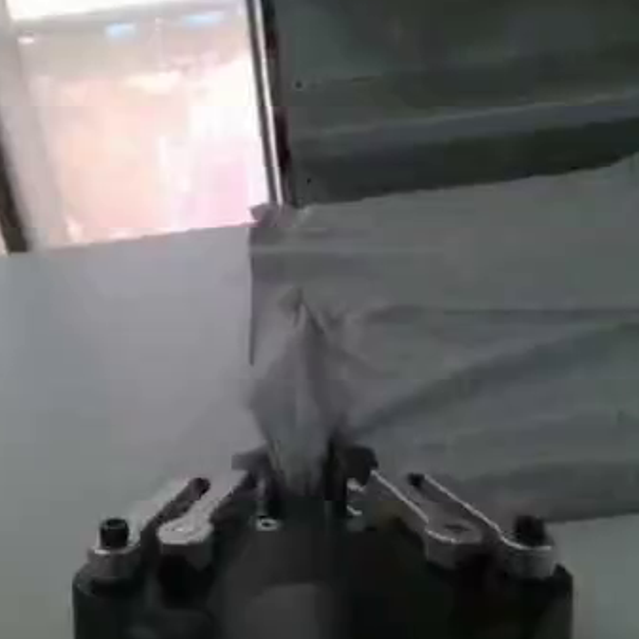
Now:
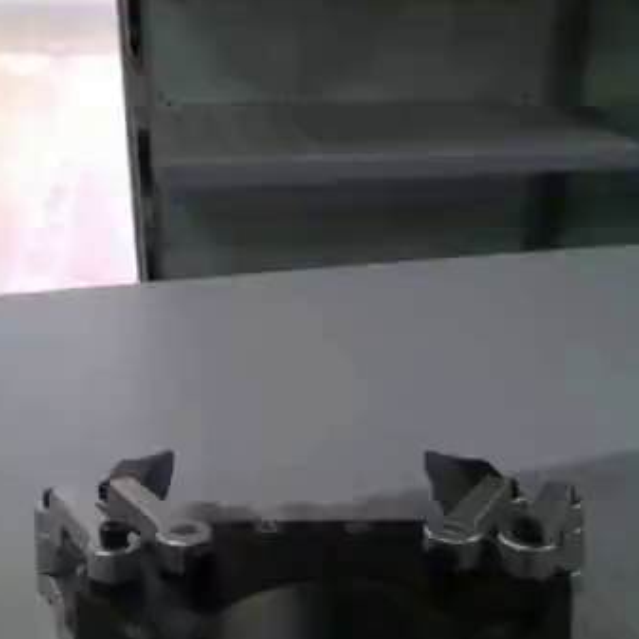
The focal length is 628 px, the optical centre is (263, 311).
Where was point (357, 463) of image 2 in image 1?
[507, 340]
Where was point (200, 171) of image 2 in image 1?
[333, 141]
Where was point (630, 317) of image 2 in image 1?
out of view
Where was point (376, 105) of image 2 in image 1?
[510, 64]
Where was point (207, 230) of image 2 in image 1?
[341, 206]
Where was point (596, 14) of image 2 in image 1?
out of view
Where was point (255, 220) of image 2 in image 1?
[388, 194]
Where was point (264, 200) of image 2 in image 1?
[397, 172]
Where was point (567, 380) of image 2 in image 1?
out of view
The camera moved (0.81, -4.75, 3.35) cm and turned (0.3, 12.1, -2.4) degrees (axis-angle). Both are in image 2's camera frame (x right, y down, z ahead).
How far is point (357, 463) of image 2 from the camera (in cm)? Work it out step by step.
In image 1: (507, 340)
Lens distortion: small
With the camera's turn undone = (507, 340) rotated by (-0.3, -12.1, 2.4) degrees = (363, 349)
Parallax in y = 349 - 463 = -114 px
Pixels from centre = 349 - 311 = 38 px
Depth = (focal length · move down - pixels from centre · move ahead) / parallax = (628 · (-4.75) - 38 · 3.35) / (-114) = (-2983 - 127.3) / (-114) = -3110.3 / (-114) = 27.3 cm
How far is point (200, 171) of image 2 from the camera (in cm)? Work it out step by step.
In image 1: (333, 141)
Lens distortion: small
With the camera's turn undone = (333, 141) rotated by (-0.3, -12.1, 2.4) degrees = (207, 145)
Parallax in y = 145 - 171 = -26 px
Pixels from centre = 145 - 311 = -166 px
Depth = (focal length · move down - pixels from centre · move ahead) / parallax = (628 · (-4.75) - (-166) · 3.35) / (-26) = (-2983 - (-556.1)) / (-26) = -2426.9 / (-26) = 93.3 cm
